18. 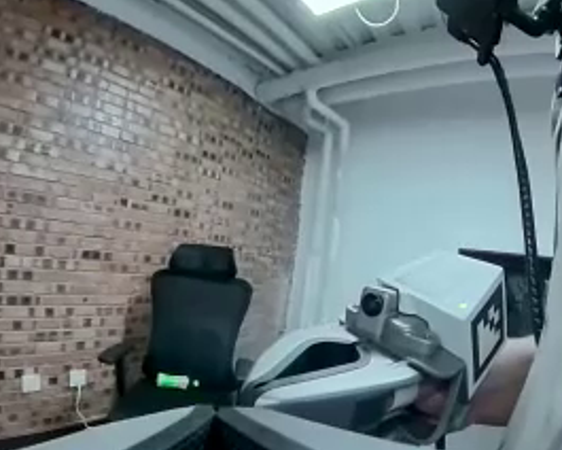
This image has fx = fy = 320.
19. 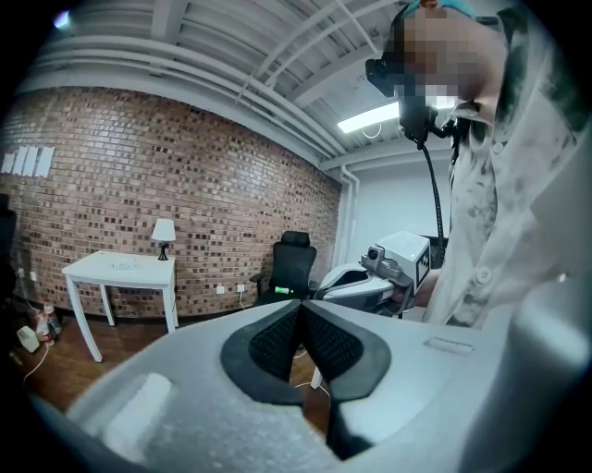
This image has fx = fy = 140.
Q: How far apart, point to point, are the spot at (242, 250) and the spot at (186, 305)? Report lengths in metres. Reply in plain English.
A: That's roughly 0.89 m.
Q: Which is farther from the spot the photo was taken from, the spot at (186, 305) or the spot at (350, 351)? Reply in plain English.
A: The spot at (186, 305) is more distant.
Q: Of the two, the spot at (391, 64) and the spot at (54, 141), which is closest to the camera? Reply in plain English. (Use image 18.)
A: Should be the spot at (54, 141).
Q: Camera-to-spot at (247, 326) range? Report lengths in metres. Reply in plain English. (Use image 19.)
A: About 0.07 m.
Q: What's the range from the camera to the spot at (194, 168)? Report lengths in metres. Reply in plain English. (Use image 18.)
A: I'd estimate 1.95 m.
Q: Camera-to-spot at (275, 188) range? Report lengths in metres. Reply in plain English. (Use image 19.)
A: 1.79 m.
